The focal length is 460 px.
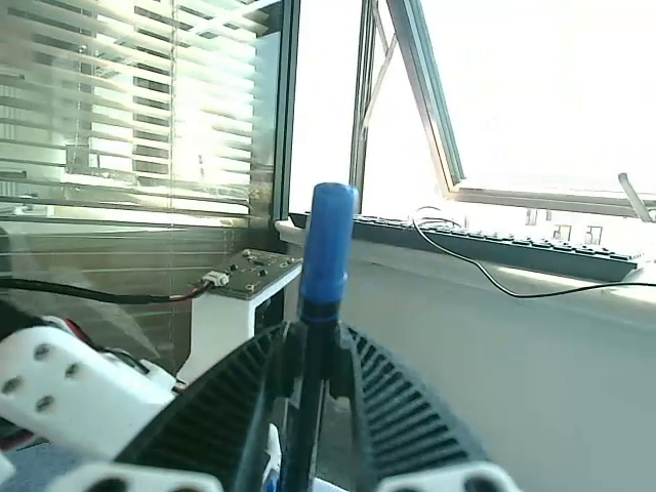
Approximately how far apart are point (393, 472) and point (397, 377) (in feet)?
0.088

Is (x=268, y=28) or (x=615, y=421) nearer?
(x=615, y=421)

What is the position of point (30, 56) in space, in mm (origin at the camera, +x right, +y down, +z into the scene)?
(-380, -232, 564)

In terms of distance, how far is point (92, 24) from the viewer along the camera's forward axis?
60.5 cm

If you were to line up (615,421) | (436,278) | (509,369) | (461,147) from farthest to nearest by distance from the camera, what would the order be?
(461,147) > (436,278) > (509,369) > (615,421)

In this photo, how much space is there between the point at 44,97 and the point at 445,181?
809 mm

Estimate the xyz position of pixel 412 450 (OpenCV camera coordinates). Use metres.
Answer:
(0.013, 0.036, 0.083)

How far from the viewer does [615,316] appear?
0.397m

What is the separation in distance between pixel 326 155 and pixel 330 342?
2.593 ft

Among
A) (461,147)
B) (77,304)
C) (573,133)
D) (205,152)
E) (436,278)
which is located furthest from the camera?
(461,147)

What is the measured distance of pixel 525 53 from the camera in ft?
2.892

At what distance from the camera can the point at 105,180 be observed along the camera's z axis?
25.38 inches

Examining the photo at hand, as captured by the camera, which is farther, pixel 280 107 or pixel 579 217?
pixel 579 217

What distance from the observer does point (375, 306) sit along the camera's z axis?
2.103 feet

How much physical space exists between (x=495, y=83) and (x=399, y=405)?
982 mm

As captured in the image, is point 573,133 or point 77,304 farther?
point 573,133

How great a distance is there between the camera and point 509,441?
505mm

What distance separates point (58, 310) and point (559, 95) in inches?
35.21

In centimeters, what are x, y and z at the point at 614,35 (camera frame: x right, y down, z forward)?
(45.0, -34.7, 75.8)

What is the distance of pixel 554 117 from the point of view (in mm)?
889

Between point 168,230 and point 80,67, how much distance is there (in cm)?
24.3

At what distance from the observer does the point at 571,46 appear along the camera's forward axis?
815 mm

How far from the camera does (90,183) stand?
634 millimetres
